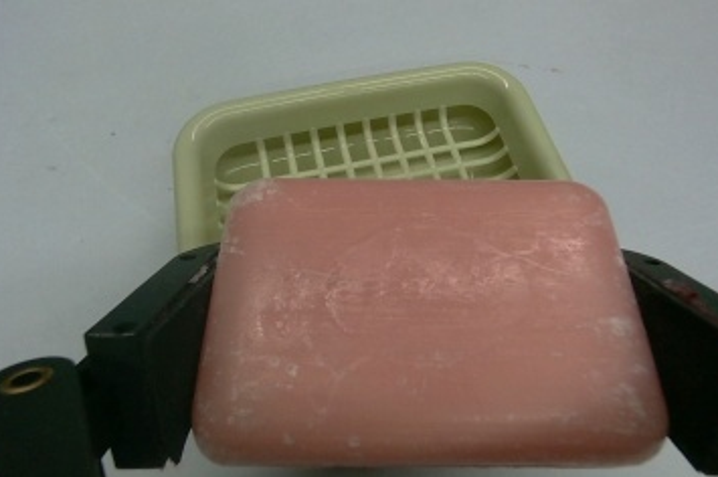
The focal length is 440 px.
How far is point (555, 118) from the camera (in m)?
0.188
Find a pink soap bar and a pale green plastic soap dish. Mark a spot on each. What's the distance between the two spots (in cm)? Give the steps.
Pink soap bar: pixel (425, 338), depth ≈ 6.6 cm
Pale green plastic soap dish: pixel (441, 122), depth ≈ 16.5 cm
Gap across the image ≈ 6.3 cm
Depth gap = 16.5 - 6.6 = 9.9 cm
Distance = sqrt(gap across the image^2 + depth gap^2) = sqrt(6.3^2 + 9.9^2) = 11.7 cm
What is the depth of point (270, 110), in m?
0.148
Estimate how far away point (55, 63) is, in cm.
19.8
